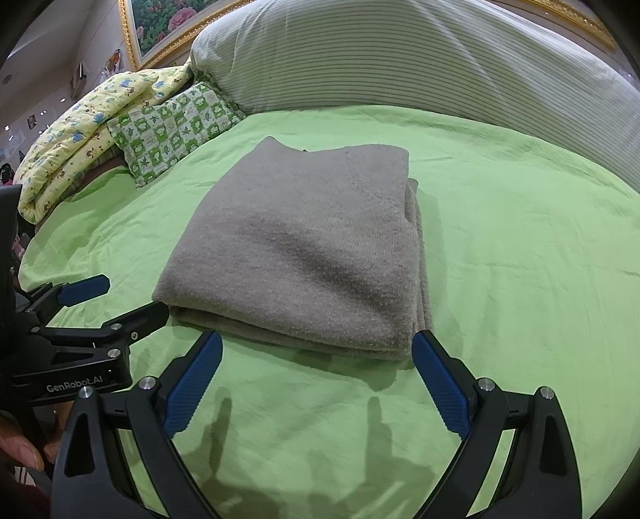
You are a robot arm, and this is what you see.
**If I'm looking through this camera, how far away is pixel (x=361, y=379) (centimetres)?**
I'd say 16.9 cm.

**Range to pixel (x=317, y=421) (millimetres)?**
151 mm from the camera.

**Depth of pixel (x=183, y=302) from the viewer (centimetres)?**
19.1 cm from the camera.

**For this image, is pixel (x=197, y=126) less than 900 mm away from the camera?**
yes

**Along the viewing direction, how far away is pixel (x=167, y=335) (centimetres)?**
Looks like 21.3 cm.

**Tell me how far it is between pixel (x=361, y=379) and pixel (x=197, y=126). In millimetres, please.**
Straight line: 713 mm.

